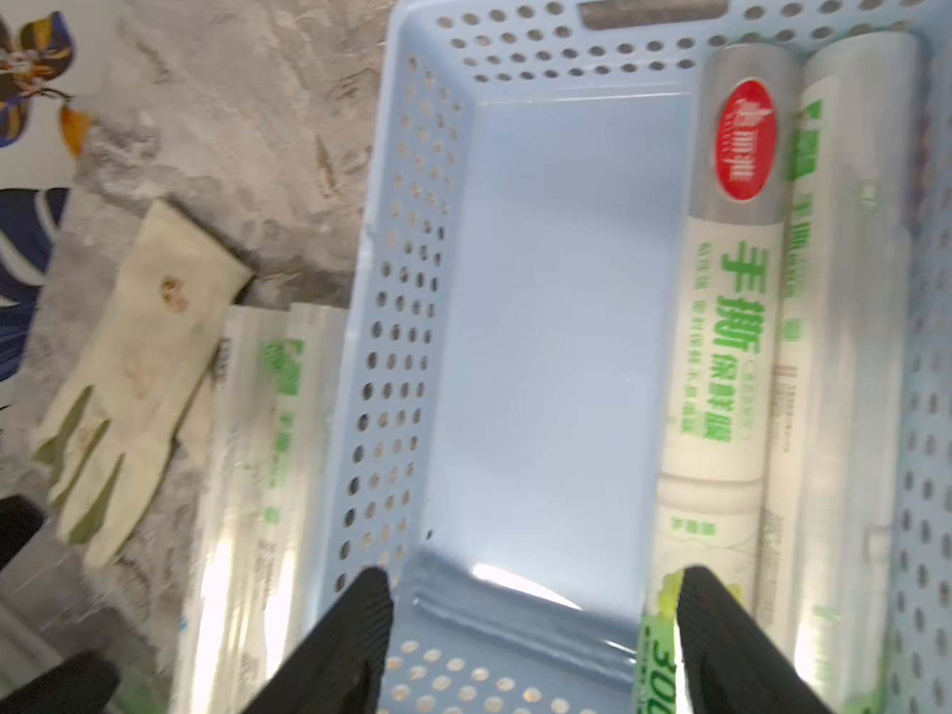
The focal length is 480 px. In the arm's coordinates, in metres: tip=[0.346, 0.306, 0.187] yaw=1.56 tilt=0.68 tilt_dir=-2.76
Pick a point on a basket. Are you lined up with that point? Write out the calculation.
Basket: pixel (393, 317)
Spot straight below the gripper: (640, 478)
Error right in the picture: about -0.124 m
Error up in the picture: about 0.079 m
Picture right, in the arm's axes = (cos(yaw), sin(yaw)) = (cos(1.56), sin(1.56)) = (0.011, 1.000)
Picture up, in the arm's axes = (-sin(yaw), cos(yaw)) = (-1.000, 0.011)
Move = error right * picture right + error up * picture up = -0.124 * (0.011, 1.000) + 0.079 * (-1.000, 0.011) = (-0.080, -0.123) m
Target = tip + move = (0.346, 0.306) + (-0.080, -0.123) = (0.266, 0.183) m
Distance to move = sqrt((-0.080)^2 + (-0.123)^2) = 0.147 m
Lined up (within 0.02 m)? 0.147 >= 0.02, so no
